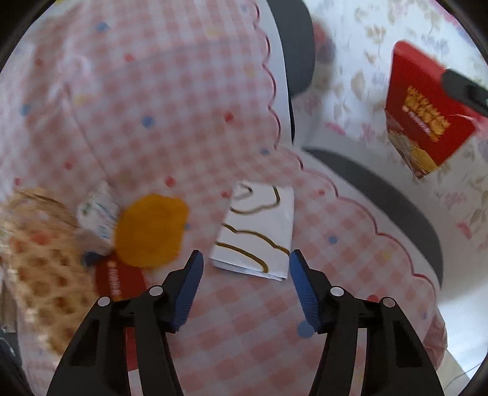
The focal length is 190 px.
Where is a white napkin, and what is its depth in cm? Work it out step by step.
Pixel: (253, 242)
Endpoints: (222, 225), (291, 234)
Span in the image = sqrt((291 - 222)^2 + (234 - 225)^2) = 70 px
Real span: about 7.1 cm
Depth = focal length * real span / span in the image = 190 * 7.1 / 70 = 19.3 cm
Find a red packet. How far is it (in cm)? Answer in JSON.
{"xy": [119, 281], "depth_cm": 13.9}
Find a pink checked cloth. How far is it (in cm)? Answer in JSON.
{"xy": [146, 97], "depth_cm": 17.6}
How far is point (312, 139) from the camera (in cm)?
56.1
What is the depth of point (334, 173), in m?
0.256
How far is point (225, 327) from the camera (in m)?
0.126
